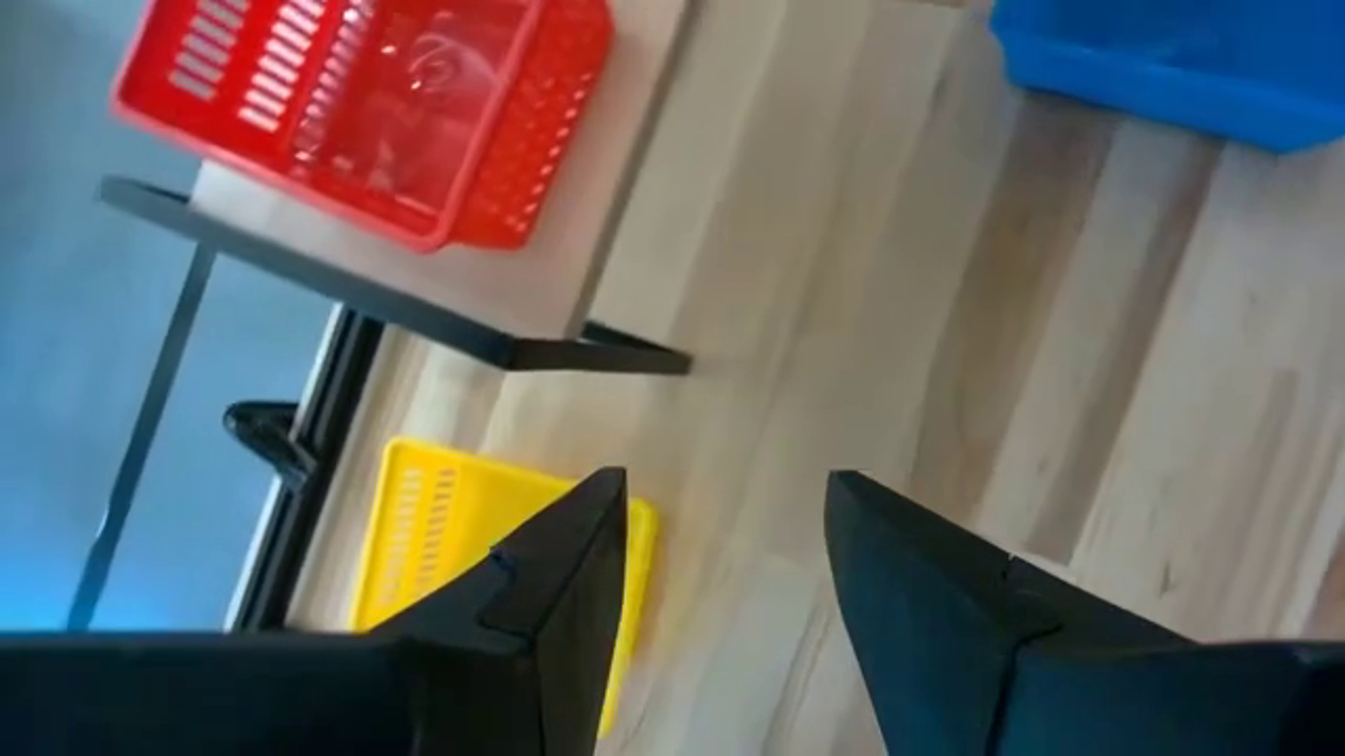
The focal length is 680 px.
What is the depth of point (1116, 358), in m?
0.316
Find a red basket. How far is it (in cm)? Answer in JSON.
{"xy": [394, 106], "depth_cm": 26.5}
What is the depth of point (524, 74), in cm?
19.1
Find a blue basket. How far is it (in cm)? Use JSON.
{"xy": [1173, 43], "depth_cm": 31.9}
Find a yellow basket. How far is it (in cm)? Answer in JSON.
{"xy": [454, 500], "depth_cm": 40.5}
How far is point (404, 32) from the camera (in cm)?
26.6
